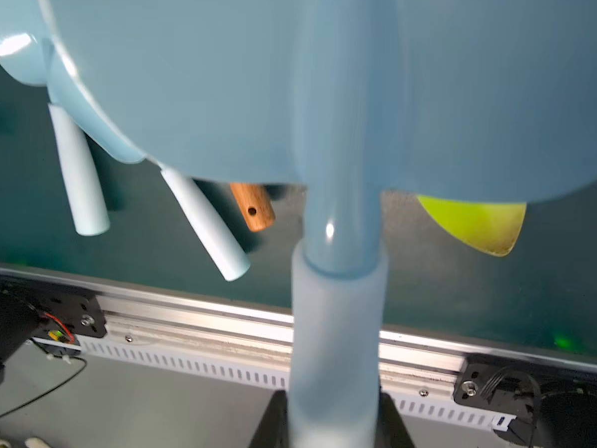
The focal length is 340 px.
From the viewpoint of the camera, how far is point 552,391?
0.976 ft

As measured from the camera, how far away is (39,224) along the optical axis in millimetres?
353

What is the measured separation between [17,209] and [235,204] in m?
0.232

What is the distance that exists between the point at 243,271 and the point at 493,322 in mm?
230

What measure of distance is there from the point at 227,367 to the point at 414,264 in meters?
0.260

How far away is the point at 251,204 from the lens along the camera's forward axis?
0.247 metres

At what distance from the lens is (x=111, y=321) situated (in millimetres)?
412

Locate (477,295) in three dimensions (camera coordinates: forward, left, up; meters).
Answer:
(0.286, -0.158, -0.058)

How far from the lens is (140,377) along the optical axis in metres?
0.471

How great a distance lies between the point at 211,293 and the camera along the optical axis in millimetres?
357

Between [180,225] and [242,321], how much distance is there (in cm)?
11.8

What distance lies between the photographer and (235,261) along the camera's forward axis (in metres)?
0.285

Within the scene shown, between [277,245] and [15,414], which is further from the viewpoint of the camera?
[15,414]

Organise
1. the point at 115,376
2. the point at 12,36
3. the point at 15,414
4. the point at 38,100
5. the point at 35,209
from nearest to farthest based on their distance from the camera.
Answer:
the point at 12,36, the point at 38,100, the point at 35,209, the point at 115,376, the point at 15,414

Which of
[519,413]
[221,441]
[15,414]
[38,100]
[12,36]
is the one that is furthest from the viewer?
[15,414]

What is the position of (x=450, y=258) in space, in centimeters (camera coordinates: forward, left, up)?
(27.2, -12.7, -2.7)

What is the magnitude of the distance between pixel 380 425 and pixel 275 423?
0.025 meters

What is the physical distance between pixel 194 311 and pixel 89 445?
1.546 ft

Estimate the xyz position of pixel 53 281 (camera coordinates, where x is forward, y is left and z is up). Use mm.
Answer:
(395, 273, -60)

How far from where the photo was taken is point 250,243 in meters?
0.309

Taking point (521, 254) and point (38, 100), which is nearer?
point (521, 254)

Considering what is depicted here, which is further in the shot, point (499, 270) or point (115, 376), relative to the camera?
point (115, 376)

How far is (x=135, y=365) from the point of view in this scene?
1.497 feet
